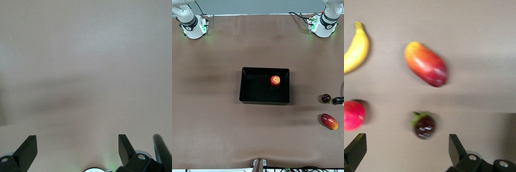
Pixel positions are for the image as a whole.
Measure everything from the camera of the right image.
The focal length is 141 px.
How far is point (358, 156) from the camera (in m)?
0.131
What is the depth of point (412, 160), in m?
0.415
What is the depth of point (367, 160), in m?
0.432
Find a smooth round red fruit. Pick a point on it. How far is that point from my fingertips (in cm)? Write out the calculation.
Where the fingertips would meet: pixel (407, 141), depth ~ 16.4 cm
Smooth round red fruit: pixel (347, 115), depth ~ 33.0 cm
Ahead = object depth - fingertip depth = 33.0 - 16.4 = 16.6 cm
Right of the fingertips ~ -15.2 cm
Down from the fingertips ~ 0.3 cm
Total distance = sqrt(ahead**2 + right**2 + down**2) = sqrt(16.6**2 + (-15.2)**2 + 0.3**2) = 22.5 cm
